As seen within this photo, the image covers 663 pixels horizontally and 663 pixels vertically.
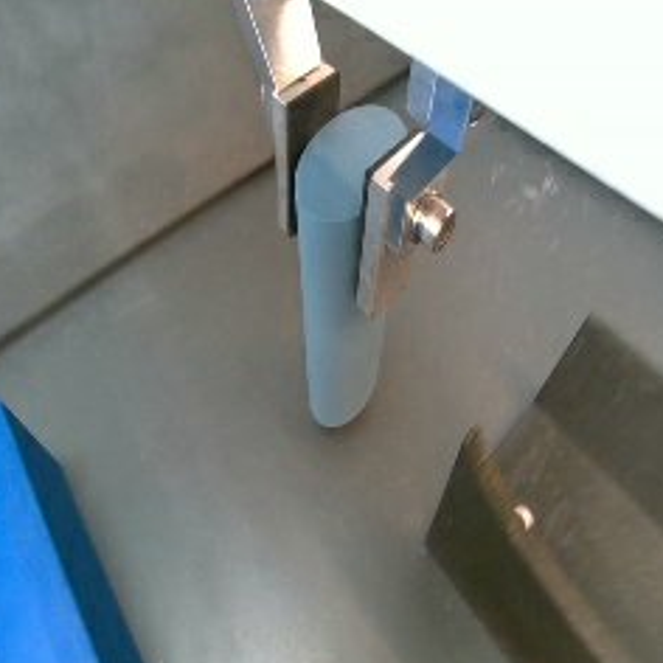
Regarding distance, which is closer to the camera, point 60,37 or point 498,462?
point 498,462

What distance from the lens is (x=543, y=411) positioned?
0.215 metres

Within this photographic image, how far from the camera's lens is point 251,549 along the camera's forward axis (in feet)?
0.636

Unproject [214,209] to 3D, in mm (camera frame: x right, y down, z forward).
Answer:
(-80, -63, 297)

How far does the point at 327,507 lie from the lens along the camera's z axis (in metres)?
0.202

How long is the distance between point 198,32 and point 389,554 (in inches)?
10.30

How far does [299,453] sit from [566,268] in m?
0.181

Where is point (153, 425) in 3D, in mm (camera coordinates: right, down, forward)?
(-92, 36, 222)

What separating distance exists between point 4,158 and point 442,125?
24.8 centimetres

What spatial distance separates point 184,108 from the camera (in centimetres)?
28.1

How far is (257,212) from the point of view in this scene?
29.6 cm

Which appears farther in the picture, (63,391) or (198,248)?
(198,248)

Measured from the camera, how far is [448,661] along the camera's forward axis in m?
0.174

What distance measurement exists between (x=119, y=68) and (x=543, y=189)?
0.279 meters

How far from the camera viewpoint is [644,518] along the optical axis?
0.629 feet

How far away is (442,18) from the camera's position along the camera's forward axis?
2.85 inches

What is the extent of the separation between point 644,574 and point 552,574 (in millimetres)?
81

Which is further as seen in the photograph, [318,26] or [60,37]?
[318,26]

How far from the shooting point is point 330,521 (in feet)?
0.654

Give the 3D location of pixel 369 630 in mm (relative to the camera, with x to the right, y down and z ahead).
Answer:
(15, 92, 179)

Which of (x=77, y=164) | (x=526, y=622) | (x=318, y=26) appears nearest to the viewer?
(x=526, y=622)

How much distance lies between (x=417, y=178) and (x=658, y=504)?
0.161 metres

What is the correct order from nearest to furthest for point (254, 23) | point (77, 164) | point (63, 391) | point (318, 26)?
point (254, 23), point (63, 391), point (77, 164), point (318, 26)
